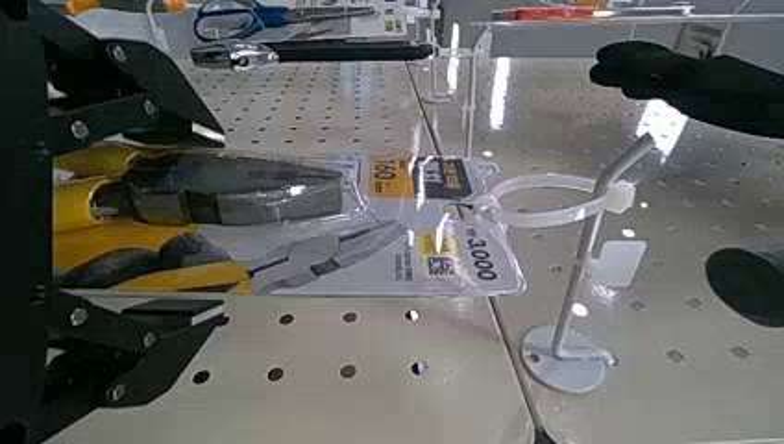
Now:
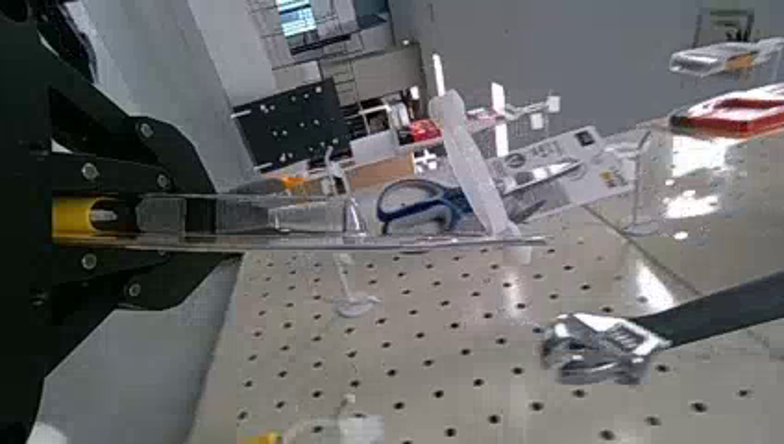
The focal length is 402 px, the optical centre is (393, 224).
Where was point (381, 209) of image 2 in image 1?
[201, 11]
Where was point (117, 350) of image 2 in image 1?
out of view
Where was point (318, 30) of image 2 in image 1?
out of view
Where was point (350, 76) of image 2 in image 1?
hidden
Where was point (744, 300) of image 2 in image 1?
[346, 43]
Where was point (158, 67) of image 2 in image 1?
out of view
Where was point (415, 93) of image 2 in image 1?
hidden
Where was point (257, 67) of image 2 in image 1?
out of view
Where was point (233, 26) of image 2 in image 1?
out of view
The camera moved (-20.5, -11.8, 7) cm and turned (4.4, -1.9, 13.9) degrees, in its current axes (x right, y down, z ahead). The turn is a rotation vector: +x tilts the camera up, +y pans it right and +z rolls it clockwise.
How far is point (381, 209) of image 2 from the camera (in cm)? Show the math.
Match in image 1: (201, 11)
Lens distortion: small
Corrected for the turn = (201, 11) rotated by (-4.4, 1.9, -13.9) degrees = (183, 99)
Disparity in x = 183 - 381 = -198 px
Pixels from centre = 183 - 393 = -210 px
Depth = (focal length × move right - pixels from centre × move ahead) / disparity = (402 × (-20.5) - (-210) × 7) / (-198) = (-8241 - (-1470)) / (-198) = -6771 / (-198) = 34.2 cm
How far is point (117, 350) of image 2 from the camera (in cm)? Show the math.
Match in image 1: out of view, so can't triangulate
Depth by eye ≈ 44.2 cm
